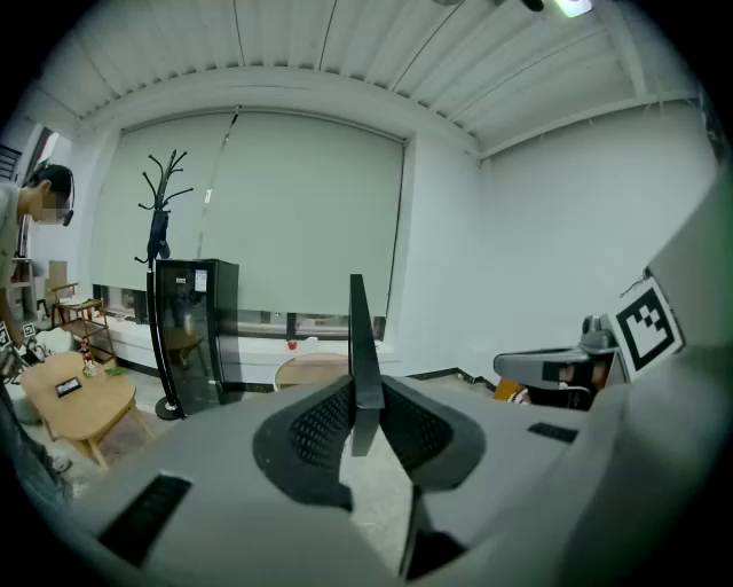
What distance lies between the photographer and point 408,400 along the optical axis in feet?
0.258

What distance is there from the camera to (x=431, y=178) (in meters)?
1.442

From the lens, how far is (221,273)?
77.5cm

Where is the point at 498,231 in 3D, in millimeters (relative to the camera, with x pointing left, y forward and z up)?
(-1458, 1583, 702)

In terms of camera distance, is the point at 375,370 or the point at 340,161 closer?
the point at 375,370

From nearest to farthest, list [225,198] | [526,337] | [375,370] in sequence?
[375,370]
[225,198]
[526,337]

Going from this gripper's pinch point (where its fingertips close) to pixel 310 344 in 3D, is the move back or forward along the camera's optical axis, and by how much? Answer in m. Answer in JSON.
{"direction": "forward", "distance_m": 1.239}

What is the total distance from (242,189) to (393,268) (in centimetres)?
151.4

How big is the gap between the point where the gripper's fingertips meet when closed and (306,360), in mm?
1200

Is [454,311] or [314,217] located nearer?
[314,217]

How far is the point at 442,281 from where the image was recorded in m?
1.618

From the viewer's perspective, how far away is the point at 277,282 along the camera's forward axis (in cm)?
132.2

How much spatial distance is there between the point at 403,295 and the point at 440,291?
422mm

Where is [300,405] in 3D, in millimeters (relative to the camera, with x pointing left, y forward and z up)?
(30, 69, -51)

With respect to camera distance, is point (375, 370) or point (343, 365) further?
point (343, 365)

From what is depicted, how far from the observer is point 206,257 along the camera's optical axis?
3.598 feet

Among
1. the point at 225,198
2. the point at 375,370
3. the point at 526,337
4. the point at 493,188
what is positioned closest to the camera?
the point at 375,370

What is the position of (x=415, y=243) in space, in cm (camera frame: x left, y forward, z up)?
(-42.7, 146.6, 44.9)

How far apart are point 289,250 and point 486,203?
2212mm

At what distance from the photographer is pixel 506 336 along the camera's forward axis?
147.9 cm

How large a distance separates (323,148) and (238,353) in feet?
6.143

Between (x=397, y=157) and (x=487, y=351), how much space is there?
2296mm

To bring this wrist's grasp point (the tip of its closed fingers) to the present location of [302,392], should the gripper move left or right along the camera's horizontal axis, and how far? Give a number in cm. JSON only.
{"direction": "left", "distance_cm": 4.2}

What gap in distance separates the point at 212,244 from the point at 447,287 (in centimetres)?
215.1

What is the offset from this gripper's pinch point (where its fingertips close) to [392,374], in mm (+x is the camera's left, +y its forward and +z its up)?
(-239, 1473, -723)

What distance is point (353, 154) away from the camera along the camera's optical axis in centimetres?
136.4

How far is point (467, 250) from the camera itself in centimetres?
168.7
